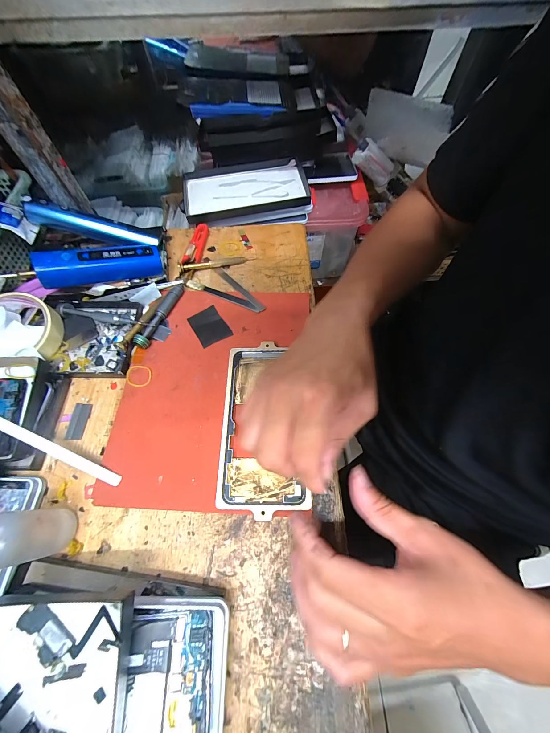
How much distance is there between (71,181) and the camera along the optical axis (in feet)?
1.098

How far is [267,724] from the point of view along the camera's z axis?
0.192 m

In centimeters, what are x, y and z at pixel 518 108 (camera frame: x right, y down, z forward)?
(17.8, -18.9, 20.0)

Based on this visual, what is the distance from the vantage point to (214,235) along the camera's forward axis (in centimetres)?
40.7

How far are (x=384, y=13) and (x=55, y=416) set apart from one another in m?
0.488

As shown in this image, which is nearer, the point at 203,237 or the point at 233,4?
the point at 233,4

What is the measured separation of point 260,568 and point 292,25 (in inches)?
18.79

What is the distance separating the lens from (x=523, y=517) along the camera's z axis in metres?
0.277

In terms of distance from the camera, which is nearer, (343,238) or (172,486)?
(172,486)

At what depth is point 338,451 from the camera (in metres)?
0.205

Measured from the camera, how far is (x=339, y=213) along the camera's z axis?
472mm

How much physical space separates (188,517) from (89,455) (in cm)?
11.9

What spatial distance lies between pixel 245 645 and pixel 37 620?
0.145 m

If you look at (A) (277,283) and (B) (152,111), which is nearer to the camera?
(A) (277,283)

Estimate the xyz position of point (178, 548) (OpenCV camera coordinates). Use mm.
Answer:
(-84, 159, 238)

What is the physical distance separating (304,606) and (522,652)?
0.421 ft

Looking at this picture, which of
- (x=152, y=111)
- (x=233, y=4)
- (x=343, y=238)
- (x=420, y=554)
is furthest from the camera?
(x=152, y=111)

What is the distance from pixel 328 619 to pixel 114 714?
0.140m

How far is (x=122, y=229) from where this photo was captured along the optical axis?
0.353 meters

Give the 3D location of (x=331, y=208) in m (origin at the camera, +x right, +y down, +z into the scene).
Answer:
(0.100, -0.280, 0.484)

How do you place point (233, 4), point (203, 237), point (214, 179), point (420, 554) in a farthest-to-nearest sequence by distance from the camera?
1. point (214, 179)
2. point (203, 237)
3. point (233, 4)
4. point (420, 554)

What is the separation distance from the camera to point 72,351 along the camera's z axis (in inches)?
12.57

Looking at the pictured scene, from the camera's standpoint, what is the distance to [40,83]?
525 millimetres
